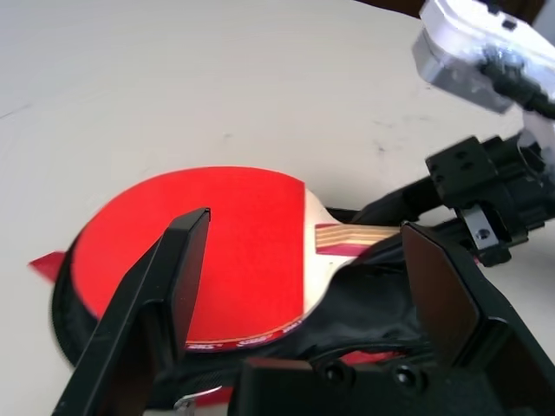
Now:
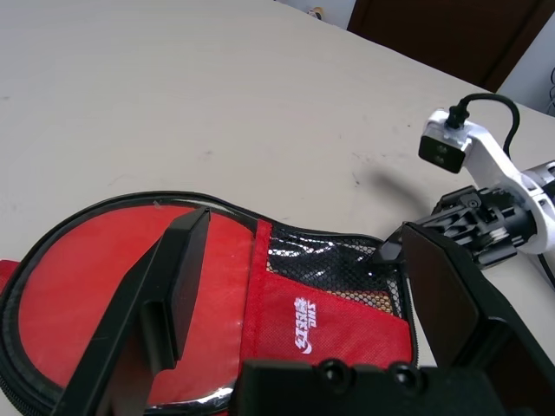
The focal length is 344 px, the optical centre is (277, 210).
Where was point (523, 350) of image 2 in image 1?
on the gripper
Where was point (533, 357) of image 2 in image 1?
on the gripper
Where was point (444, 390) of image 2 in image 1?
on the gripper
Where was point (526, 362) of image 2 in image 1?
on the gripper
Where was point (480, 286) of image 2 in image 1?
on the gripper
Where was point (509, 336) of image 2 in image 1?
on the gripper
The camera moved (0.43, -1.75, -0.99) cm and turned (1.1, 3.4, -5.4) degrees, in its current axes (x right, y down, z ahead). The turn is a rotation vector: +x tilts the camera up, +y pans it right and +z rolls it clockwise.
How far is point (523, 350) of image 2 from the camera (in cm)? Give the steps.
Same point in image 1: it moves with the camera, so can't triangulate
Depth by eye ~ 7.2 cm
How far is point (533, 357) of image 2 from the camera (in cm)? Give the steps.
Same point in image 1: it moves with the camera, so can't triangulate
Depth by eye ~ 7.0 cm
